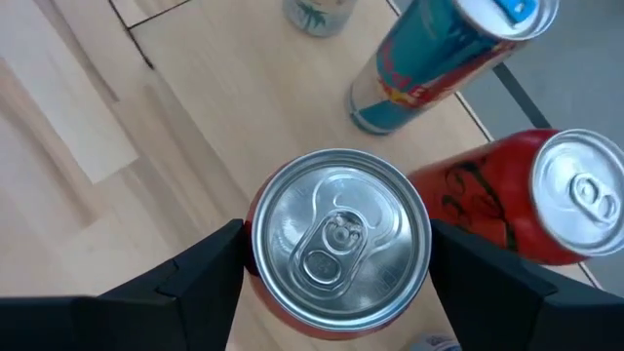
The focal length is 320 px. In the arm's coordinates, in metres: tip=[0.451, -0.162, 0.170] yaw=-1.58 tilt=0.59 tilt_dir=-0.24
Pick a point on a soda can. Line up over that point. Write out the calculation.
Soda can: pixel (336, 224)
Where the gripper would land: (339, 231)
Offset right in the picture ≈ -0.004 m
Offset up in the picture ≈ 0.002 m
Picture right, in the arm's axes = (cos(yaw), sin(yaw)) = (cos(-1.58), sin(-1.58)) = (-0.009, -1.000)
Picture up, in the arm's axes = (-sin(yaw), cos(yaw)) = (1.000, -0.009)
Move = offset right × picture right + offset up × picture up = -0.004 × (-0.009, -1.000) + 0.002 × (1.000, -0.009) = (0.002, 0.004) m
Goal = tip + move = (0.451, -0.162) + (0.002, 0.004) = (0.453, -0.158) m
Length of the move = √(0.002² + 0.004²) = 0.004 m
Lined up already (within 0.02 m)? 0.004 < 0.02, so yes
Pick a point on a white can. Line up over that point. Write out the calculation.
White can: pixel (319, 16)
Where the gripper would land: (339, 231)
Offset right in the picture ≈ 0.010 m (measured in the arm's xy plane; from this camera angle, the point appears left of the landing spot)
Offset up in the picture ≈ 0.159 m
Picture right, in the arm's axes = (cos(yaw), sin(yaw)) = (cos(-1.58), sin(-1.58)) = (-0.009, -1.000)
Picture up, in the arm's axes = (-sin(yaw), cos(yaw)) = (1.000, -0.009)
Move = offset right × picture right + offset up × picture up = 0.010 × (-0.009, -1.000) + 0.159 × (1.000, -0.009) = (0.159, -0.011) m
Goal = tip + move = (0.451, -0.162) + (0.159, -0.011) = (0.610, -0.173) m
Length of the move = √(0.159² + (-0.011)²) = 0.159 m
Lined up already (within 0.02 m)? 0.159 ≥ 0.02, so no
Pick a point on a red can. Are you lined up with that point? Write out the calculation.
Red can: pixel (527, 190)
Where the gripper would land: (339, 231)
Offset right in the picture ≈ 0.083 m
Offset up in the picture ≈ 0.019 m
Picture right, in the arm's axes = (cos(yaw), sin(yaw)) = (cos(-1.58), sin(-1.58)) = (-0.009, -1.000)
Picture up, in the arm's axes = (-sin(yaw), cos(yaw)) = (1.000, -0.009)
Move = offset right × picture right + offset up × picture up = 0.083 × (-0.009, -1.000) + 0.019 × (1.000, -0.009) = (0.018, -0.083) m
Goal = tip + move = (0.451, -0.162) + (0.018, -0.083) = (0.469, -0.245) m
Length of the move = √(0.018² + (-0.083)²) = 0.085 m
Lined up (within 0.02 m)? 0.085 ≥ 0.02, so no
